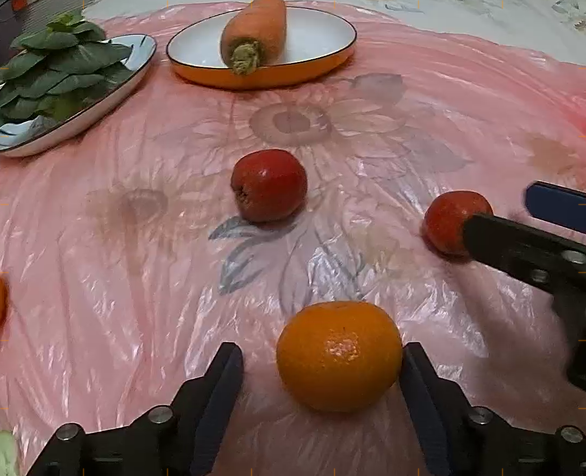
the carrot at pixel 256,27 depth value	0.209 meters
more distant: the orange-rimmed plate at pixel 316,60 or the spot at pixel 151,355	the orange-rimmed plate at pixel 316,60
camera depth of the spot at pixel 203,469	0.067 meters
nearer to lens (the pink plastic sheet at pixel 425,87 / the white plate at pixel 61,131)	the white plate
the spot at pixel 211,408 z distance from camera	0.084 meters
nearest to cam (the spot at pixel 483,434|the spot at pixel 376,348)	the spot at pixel 483,434
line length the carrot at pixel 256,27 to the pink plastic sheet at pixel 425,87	0.136 meters
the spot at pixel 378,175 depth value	0.175 meters
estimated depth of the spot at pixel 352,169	0.178 meters
